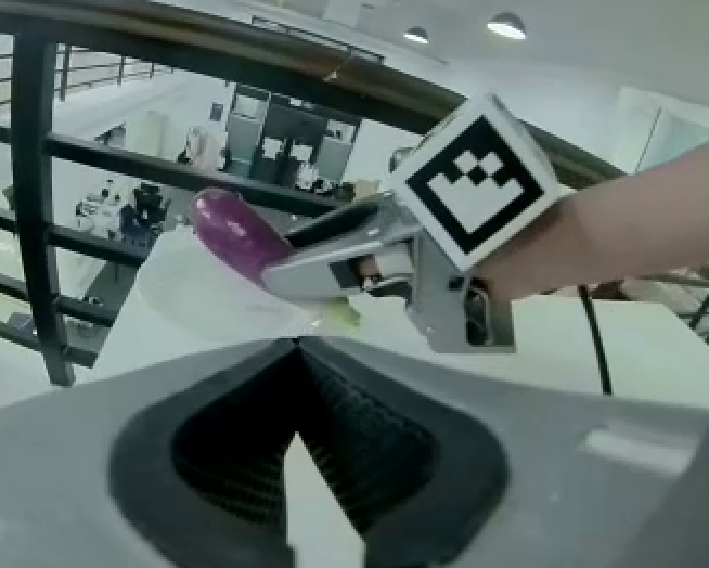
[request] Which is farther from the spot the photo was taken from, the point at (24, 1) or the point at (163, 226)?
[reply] point at (163, 226)
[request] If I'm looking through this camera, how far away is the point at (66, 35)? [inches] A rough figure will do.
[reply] 9
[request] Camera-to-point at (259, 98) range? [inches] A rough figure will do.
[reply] 245
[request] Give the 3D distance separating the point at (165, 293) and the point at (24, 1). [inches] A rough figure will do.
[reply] 18
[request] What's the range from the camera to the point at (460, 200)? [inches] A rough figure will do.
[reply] 6
